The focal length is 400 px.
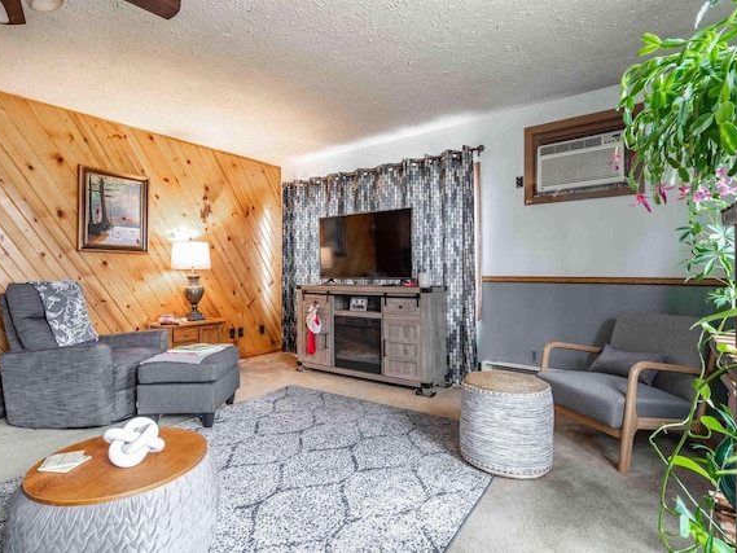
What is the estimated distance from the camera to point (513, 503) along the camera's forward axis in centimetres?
184

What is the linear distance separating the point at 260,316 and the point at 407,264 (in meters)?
2.19

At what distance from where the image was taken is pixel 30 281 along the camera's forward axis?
3.14m

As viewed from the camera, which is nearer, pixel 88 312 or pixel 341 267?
pixel 88 312

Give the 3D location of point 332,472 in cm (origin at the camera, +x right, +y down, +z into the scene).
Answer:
(-19, 103, 210)

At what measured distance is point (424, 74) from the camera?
9.77 feet

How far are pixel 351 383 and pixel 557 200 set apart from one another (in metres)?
2.48

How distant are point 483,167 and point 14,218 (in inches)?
160

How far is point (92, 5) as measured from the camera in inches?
84.0

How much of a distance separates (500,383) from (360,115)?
272cm

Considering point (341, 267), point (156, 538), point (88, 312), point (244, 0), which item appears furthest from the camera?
point (341, 267)

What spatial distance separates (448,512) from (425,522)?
0.13m

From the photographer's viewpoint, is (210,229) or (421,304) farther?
(210,229)

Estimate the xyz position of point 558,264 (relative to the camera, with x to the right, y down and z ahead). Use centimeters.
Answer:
(163, -10, 347)

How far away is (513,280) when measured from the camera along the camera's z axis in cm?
366

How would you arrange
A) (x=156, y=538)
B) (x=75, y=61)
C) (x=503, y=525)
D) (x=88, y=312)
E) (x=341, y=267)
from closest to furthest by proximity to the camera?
1. (x=156, y=538)
2. (x=503, y=525)
3. (x=75, y=61)
4. (x=88, y=312)
5. (x=341, y=267)

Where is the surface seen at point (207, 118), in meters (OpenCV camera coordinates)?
(-1.51, -1.48, 3.71)

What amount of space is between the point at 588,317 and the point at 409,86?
7.73ft

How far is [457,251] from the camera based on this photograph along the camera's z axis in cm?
384

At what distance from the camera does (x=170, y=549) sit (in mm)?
1310

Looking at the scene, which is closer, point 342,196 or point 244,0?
point 244,0

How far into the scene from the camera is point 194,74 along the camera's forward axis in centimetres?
289

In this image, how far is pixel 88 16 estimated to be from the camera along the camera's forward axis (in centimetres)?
222
